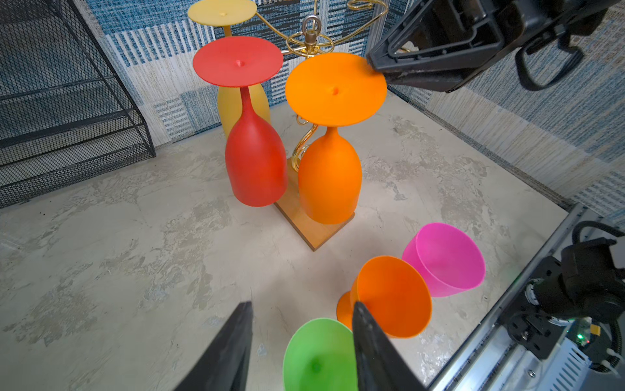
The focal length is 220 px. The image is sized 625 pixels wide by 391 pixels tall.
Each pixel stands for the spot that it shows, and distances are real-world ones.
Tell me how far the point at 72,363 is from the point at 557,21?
67.4 cm

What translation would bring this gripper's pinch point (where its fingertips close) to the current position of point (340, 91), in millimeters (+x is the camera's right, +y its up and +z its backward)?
(33, 123, -79)

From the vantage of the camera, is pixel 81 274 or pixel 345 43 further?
pixel 345 43

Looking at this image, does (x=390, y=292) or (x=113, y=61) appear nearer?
(x=390, y=292)

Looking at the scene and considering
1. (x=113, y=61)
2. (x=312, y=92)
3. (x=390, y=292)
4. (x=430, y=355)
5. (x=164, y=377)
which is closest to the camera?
(x=312, y=92)

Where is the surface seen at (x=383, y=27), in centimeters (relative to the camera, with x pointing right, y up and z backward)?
(29.7, 53.4, -77.5)

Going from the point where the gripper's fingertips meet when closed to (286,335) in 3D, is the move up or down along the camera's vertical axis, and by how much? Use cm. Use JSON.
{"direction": "down", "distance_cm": 17.9}

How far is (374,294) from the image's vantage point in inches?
12.74

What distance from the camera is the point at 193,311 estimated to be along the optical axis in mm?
384

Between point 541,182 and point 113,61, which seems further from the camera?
point 541,182

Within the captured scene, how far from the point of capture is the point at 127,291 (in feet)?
1.309

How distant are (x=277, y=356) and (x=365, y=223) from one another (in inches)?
11.47

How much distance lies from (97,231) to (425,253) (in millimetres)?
640

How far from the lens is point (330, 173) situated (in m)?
0.228

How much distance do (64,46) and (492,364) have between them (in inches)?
35.86

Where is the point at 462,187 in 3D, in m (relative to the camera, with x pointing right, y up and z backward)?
(0.414, 0.003, -0.555)

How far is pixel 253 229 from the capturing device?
0.474m

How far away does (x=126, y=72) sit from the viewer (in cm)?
49.3

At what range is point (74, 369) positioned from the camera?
1.101 feet

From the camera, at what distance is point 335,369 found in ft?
0.916

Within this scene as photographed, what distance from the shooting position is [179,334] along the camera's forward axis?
365mm

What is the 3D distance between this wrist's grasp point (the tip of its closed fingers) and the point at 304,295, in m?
0.335

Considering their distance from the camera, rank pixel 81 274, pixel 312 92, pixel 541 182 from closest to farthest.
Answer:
pixel 312 92 → pixel 81 274 → pixel 541 182

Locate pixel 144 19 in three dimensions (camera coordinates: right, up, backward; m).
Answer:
(-0.323, 0.330, -0.454)

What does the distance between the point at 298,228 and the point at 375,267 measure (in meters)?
0.200

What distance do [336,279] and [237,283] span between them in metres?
0.187

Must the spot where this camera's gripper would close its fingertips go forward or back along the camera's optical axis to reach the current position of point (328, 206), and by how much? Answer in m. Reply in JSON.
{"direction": "forward", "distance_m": 0.160}
